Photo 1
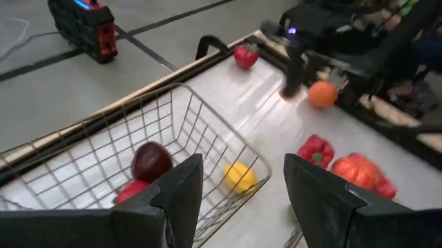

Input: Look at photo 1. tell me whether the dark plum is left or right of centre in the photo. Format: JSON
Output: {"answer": "left"}
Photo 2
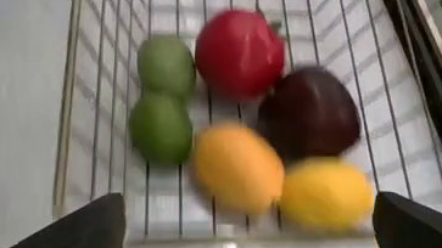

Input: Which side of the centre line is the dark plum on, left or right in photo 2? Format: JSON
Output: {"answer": "right"}
